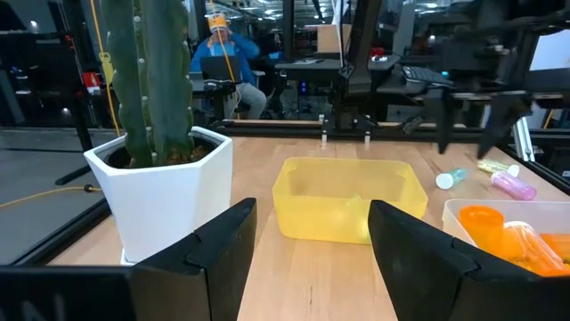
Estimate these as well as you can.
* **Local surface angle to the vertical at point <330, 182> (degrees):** 8
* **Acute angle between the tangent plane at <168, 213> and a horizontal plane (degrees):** 86
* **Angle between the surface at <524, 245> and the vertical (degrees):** 67
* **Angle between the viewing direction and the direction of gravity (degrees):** 67
